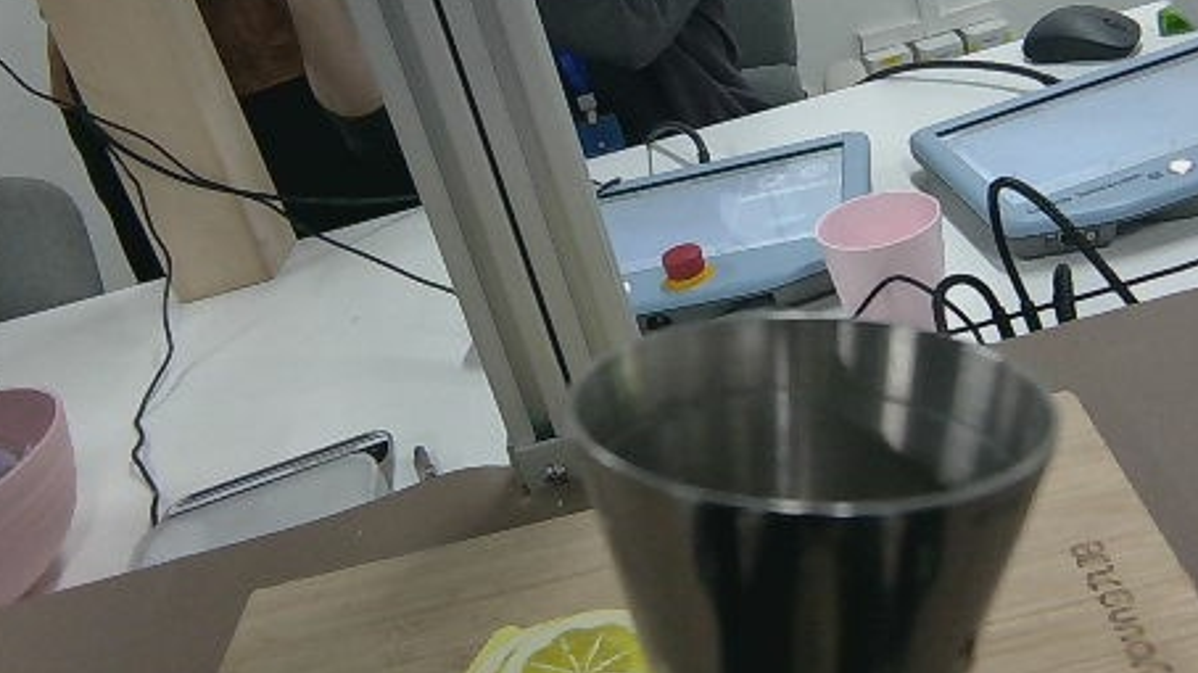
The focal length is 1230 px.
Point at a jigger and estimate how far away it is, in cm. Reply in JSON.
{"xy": [806, 555], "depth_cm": 9.3}
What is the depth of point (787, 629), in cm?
9.7
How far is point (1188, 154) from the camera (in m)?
0.82
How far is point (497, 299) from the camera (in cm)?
48.9
